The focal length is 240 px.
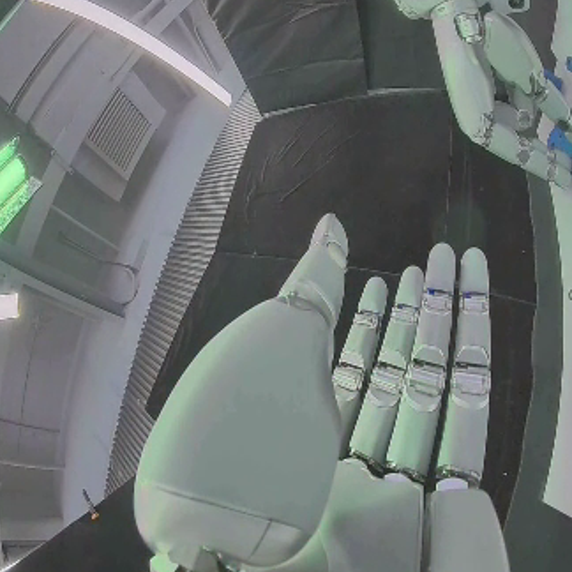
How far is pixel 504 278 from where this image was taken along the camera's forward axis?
51.7 cm

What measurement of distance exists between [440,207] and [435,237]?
0.321ft

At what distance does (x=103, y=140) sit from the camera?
52.33 inches

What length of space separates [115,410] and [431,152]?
195.3 centimetres

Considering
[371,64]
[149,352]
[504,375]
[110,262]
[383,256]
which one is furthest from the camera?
[110,262]

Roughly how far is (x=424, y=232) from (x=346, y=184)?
33.7 cm

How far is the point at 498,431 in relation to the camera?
16.40 inches

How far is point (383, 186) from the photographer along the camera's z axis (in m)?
0.804

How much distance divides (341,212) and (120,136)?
1.665 m

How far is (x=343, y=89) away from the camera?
3.468 ft

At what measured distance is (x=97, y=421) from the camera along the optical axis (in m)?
1.213

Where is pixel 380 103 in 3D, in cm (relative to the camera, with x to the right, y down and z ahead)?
(42.6, -69.2, 96.1)

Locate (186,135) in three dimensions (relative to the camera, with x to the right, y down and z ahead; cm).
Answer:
(-81.0, -99.6, 175.1)

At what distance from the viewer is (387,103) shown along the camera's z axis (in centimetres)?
94.1

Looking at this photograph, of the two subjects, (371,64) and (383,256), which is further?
(371,64)

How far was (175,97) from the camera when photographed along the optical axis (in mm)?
1781

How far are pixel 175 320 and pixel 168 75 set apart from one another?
1753 millimetres

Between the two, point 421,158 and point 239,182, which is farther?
point 239,182

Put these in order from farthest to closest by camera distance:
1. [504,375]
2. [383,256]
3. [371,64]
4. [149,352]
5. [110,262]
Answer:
[110,262]
[149,352]
[371,64]
[383,256]
[504,375]

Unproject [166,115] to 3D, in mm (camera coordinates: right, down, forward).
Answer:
(-1002, -1168, 1733)

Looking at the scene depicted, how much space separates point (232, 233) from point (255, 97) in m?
0.743

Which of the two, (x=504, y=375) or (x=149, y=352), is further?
(x=149, y=352)

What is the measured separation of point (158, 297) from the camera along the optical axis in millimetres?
1295
